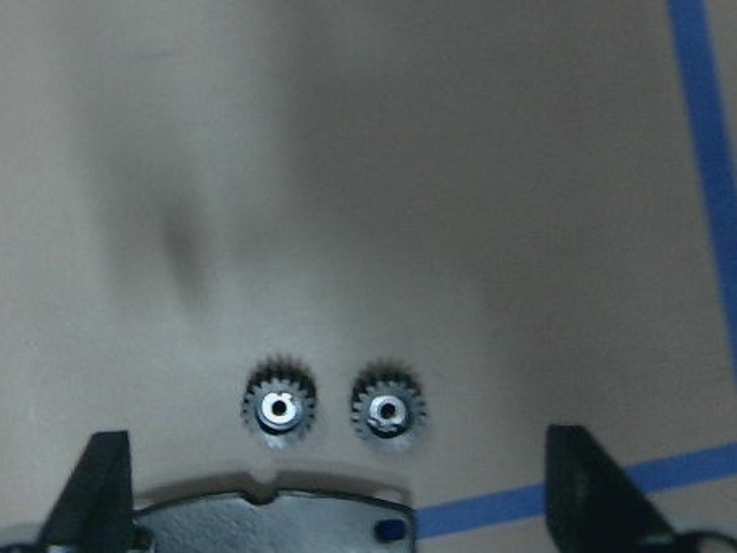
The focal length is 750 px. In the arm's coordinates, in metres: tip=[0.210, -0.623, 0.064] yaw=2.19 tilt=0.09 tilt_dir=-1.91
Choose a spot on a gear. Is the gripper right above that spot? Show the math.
Gear: at (278, 410)
Where the gripper would land: (331, 368)
Offset right in the image ~ -0.016 m
Offset up in the image ~ -0.013 m
Image right, in the arm's axes = (cos(yaw), sin(yaw)) = (cos(2.19), sin(2.19)) = (-0.580, 0.814)
Image up, in the arm's axes = (-sin(yaw), cos(yaw)) = (-0.814, -0.580)
Move = offset right * image right + offset up * image up = -0.016 * (-0.580, 0.814) + (-0.013) * (-0.814, -0.580) = (0.020, -0.005) m
Target = tip + move = (0.210, -0.623) + (0.020, -0.005) = (0.230, -0.628) m
Length of the move = sqrt(0.020**2 + (-0.005)**2) = 0.021 m
Lined up (within 0.02 m)? 0.021 >= 0.02, so no
